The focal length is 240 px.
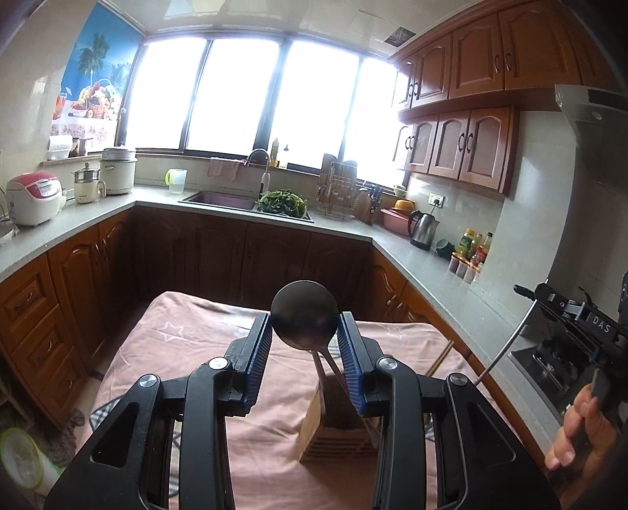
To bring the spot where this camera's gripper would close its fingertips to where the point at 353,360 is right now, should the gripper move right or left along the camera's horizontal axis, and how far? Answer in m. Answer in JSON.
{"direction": "right", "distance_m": 0.019}

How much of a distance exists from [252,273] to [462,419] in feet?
4.607

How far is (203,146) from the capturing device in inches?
70.01

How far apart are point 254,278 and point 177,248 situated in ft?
1.634

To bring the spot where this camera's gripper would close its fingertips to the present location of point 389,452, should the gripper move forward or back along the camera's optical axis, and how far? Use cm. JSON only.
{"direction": "back", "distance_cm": 8.9}

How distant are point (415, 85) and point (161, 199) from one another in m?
1.814

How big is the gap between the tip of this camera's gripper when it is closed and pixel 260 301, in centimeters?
140.1

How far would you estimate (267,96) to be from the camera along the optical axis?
1.659m

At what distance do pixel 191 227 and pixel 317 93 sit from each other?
1.493 meters

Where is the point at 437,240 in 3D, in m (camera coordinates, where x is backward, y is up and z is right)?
(-1.518, 0.121, 0.952)

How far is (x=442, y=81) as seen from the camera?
920 millimetres

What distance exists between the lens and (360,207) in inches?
68.09

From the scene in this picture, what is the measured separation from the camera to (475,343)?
1.751 feet

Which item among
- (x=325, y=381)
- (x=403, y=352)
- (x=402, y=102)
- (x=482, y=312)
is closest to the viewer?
(x=325, y=381)

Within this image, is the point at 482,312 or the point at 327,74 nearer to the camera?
the point at 482,312

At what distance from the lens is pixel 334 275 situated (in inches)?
57.44

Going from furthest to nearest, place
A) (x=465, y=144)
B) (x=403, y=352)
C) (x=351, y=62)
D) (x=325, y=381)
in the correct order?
(x=351, y=62), (x=465, y=144), (x=403, y=352), (x=325, y=381)

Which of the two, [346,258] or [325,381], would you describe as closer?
[325,381]

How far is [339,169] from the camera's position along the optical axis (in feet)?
5.268

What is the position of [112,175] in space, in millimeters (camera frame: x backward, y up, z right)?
(-1084, 499, -1159)

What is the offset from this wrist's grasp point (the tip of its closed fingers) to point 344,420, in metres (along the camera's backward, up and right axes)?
(-0.111, -0.162, 0.051)

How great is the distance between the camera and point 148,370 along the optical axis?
1.100 ft

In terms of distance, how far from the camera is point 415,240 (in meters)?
1.465

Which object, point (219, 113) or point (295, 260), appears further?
point (219, 113)

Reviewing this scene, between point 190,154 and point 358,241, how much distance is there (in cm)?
151.7

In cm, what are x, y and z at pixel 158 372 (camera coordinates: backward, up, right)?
(-34.2, -20.5, -25.7)

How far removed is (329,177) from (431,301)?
113.1 centimetres
